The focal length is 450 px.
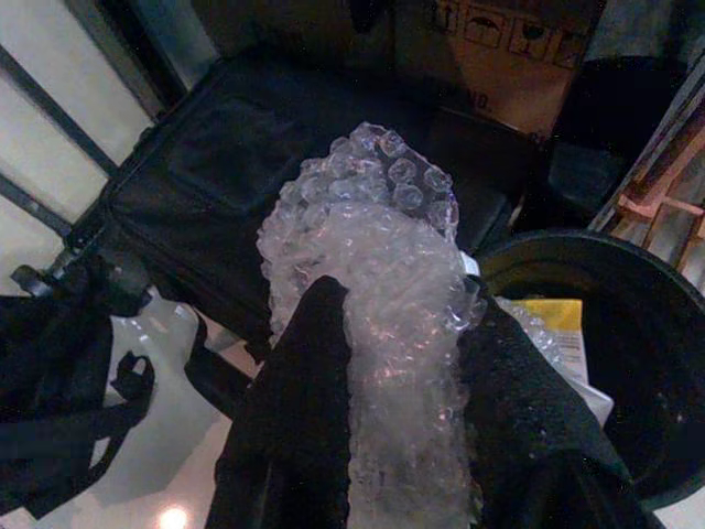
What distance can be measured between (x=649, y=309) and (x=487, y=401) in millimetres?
472

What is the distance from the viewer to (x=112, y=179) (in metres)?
0.52

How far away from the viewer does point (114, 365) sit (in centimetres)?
65.8

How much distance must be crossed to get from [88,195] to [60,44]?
223mm

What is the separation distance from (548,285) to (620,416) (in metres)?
0.15

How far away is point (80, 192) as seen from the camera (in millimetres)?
708

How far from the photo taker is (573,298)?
505mm

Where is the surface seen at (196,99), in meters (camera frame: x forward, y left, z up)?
(0.556, 0.202, 0.208)

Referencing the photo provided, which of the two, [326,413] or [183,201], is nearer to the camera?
[326,413]

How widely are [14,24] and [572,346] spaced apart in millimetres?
782

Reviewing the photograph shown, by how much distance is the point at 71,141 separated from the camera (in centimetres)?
66.0

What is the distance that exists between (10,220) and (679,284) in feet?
2.75

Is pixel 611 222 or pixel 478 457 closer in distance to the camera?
pixel 478 457

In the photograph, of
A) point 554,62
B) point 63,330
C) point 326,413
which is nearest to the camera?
point 326,413

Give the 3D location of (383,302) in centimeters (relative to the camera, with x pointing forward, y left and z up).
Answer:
(8.2, -0.5, -0.7)

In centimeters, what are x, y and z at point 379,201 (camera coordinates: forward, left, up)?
(10.7, -0.5, 1.5)

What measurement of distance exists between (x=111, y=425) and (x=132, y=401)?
55mm

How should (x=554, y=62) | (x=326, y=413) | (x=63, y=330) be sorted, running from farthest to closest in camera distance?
(x=63, y=330) → (x=554, y=62) → (x=326, y=413)

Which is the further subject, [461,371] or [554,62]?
[554,62]

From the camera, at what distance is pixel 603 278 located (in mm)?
469

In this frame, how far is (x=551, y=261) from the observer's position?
0.47m

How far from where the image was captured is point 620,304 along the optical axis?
47.5 cm

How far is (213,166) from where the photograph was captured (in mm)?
515
